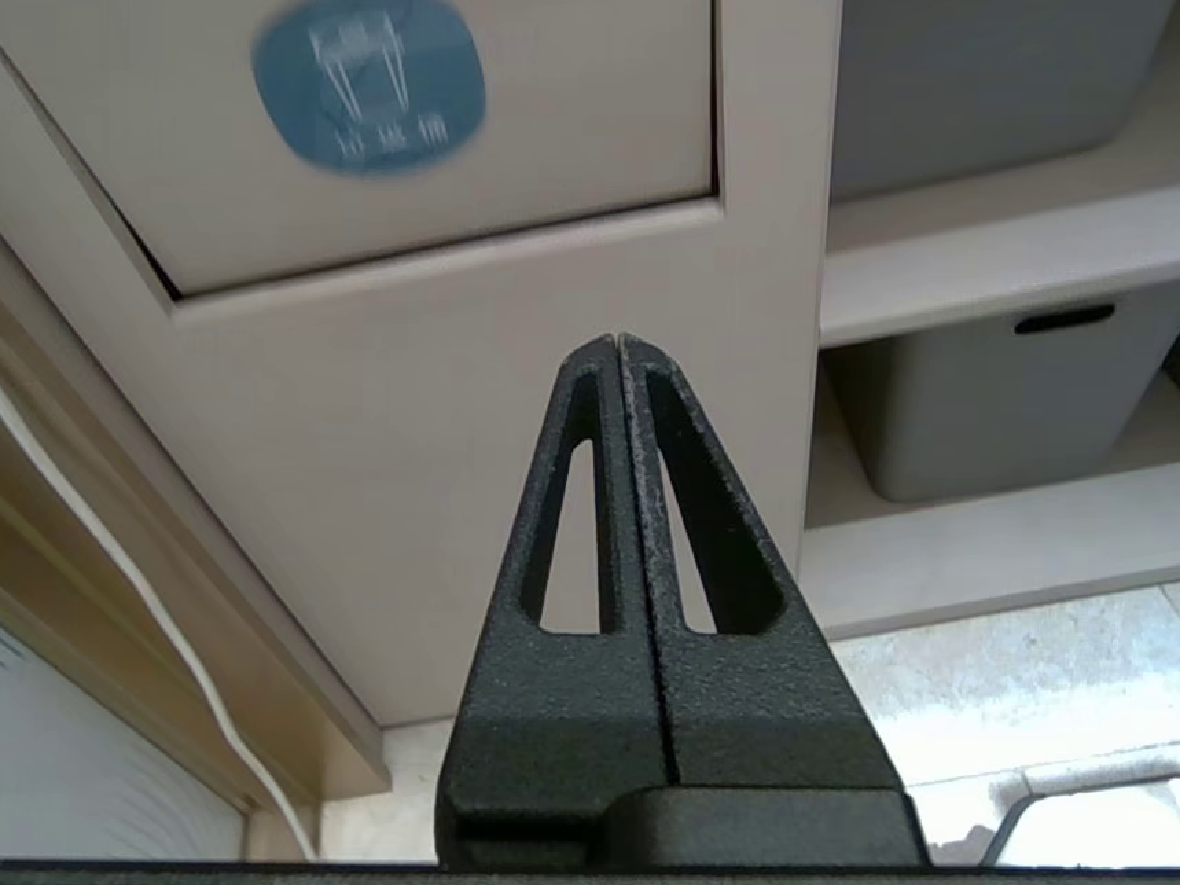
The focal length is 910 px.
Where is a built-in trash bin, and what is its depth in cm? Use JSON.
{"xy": [986, 401], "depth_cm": 80.2}
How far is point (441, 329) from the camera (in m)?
0.51
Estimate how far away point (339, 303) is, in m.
0.49
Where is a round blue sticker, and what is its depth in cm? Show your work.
Pixel: (364, 58)
Edge pixels: (268, 113), (473, 45)
Apparent size = sqrt((473 - 268)**2 + (113 - 45)**2) = 216 px
Actual size ~ 9.8 cm
Depth = focal length * actual size / apparent size = 910 * 9.8 / 216 = 41.3 cm
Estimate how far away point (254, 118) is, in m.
0.41
